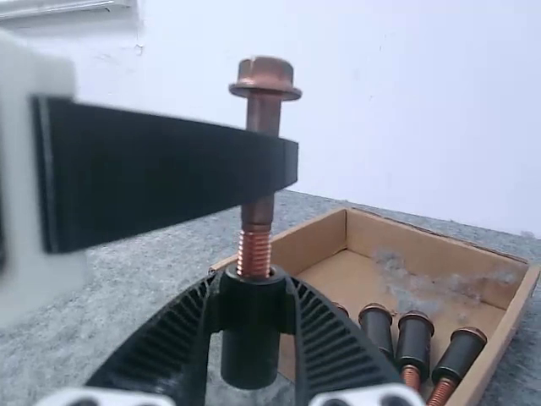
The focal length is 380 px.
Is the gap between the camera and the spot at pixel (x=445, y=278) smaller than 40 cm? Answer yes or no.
yes

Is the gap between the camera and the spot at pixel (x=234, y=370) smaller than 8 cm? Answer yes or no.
no

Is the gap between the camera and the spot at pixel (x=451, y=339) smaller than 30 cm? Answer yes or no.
yes

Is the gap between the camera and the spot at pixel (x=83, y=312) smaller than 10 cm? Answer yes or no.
no

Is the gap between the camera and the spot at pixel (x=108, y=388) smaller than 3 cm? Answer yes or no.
no

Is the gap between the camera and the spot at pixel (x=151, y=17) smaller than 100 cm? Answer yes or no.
yes

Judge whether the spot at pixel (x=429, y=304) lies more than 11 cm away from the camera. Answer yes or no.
yes

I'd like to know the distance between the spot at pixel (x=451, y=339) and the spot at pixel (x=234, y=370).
15.3 cm

